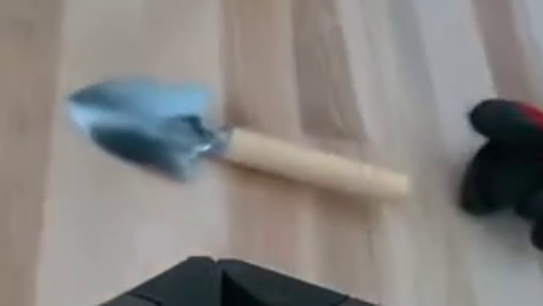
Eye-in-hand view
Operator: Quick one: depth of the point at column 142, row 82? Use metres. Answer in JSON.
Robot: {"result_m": 0.326}
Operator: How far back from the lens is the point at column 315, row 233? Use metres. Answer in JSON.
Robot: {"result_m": 0.329}
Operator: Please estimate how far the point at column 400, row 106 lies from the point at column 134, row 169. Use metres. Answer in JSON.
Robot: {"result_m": 0.165}
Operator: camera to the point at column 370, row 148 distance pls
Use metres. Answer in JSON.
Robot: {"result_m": 0.368}
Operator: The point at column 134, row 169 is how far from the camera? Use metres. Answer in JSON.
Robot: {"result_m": 0.307}
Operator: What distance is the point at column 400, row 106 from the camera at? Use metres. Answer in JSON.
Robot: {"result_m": 0.390}
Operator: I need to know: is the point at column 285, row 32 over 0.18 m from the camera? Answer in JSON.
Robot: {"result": true}
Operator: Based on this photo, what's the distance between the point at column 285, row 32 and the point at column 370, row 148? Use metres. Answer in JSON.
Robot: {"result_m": 0.083}
